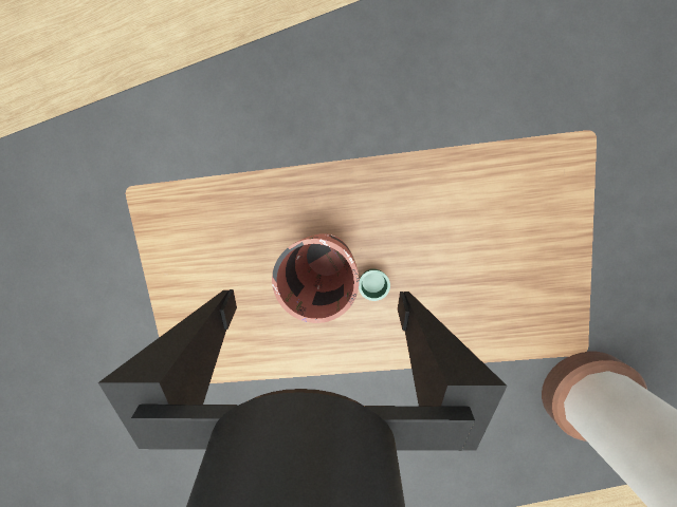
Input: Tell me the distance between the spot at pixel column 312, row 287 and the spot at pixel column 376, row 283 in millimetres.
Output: 69 millimetres
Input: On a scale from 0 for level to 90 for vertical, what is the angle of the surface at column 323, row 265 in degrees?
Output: 0 degrees
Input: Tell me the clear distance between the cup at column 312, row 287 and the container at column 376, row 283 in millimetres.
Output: 14 millimetres
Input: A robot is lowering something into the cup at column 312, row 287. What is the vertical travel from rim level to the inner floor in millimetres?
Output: 88 millimetres
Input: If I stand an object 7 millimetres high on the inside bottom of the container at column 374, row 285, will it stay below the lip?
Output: yes
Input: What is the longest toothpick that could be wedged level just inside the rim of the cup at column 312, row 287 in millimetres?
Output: 53 millimetres
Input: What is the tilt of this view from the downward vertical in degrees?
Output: 11 degrees
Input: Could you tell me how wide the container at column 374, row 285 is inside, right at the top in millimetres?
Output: 25 millimetres
